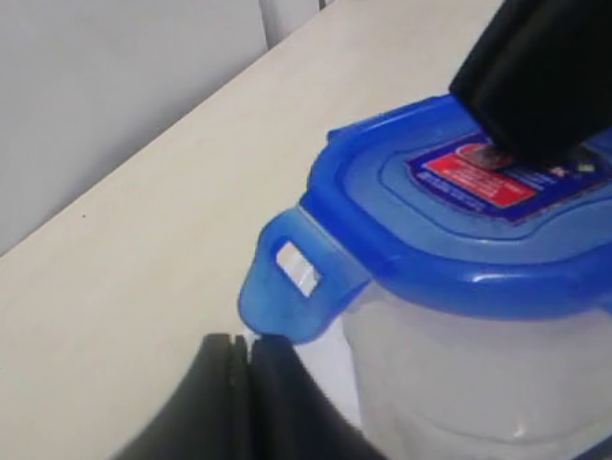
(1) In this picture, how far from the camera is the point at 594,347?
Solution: 138 mm
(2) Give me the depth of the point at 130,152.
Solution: 627 mm
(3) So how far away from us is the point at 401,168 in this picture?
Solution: 156 mm
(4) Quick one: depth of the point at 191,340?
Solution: 381 mm
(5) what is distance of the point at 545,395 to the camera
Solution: 144 mm
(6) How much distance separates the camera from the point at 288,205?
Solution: 494 mm
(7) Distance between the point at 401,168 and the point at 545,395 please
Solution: 57 mm
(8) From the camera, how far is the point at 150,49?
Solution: 637 mm
